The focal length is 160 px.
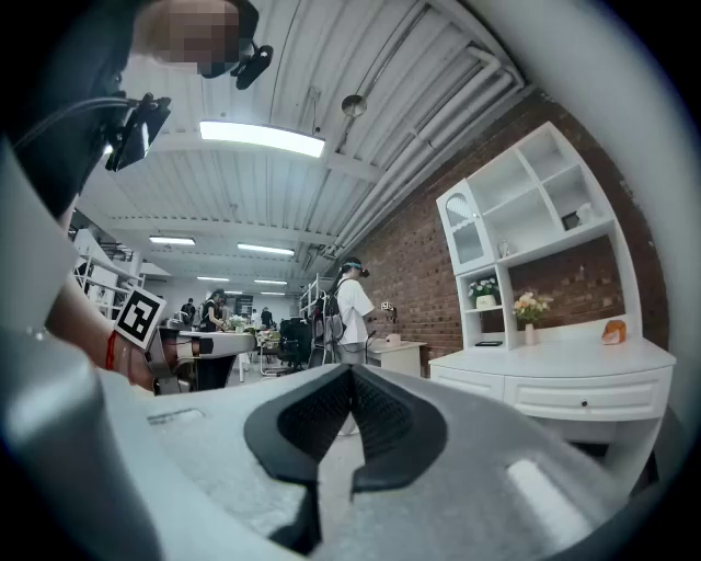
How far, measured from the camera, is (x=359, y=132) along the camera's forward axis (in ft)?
4.812

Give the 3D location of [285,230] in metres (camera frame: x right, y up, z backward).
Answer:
(-1.372, 1.054, -3.188)

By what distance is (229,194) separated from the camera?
2.122m

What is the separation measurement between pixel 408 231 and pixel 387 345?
1.372m

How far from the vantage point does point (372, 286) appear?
8.624 ft

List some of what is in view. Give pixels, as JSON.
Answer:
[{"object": "wide drawer", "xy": [592, 396]}]

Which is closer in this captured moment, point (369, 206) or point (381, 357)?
point (381, 357)

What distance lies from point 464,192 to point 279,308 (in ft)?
15.222

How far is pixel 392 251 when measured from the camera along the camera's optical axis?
7.284ft

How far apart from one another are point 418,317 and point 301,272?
3.410m

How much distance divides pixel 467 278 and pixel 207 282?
19.117 feet

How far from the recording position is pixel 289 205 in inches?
100.73

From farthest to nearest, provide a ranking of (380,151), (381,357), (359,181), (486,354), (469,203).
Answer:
(359,181), (380,151), (381,357), (469,203), (486,354)

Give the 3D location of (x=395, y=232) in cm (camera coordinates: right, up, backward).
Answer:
(60.3, 67.6, -218.8)

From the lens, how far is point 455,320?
4.321 ft

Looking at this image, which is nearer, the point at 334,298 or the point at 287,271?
the point at 334,298

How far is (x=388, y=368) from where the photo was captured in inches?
51.89

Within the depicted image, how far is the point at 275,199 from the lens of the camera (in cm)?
240.5
